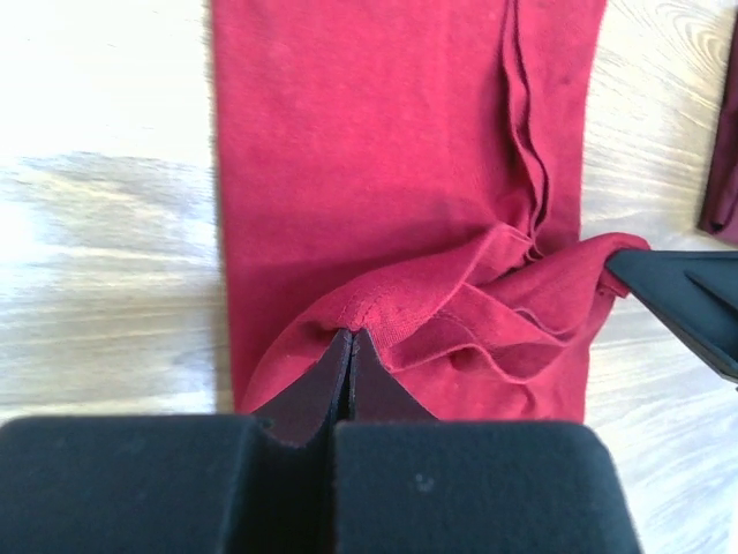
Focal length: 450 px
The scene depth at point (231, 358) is 19.4 cm.
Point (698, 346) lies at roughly 22.1 cm from the camera.
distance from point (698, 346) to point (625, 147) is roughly 17.5 cm
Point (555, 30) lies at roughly 26.1 cm from the camera.
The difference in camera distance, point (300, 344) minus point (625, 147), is -16.4 cm.
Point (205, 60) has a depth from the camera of 17.4 cm.
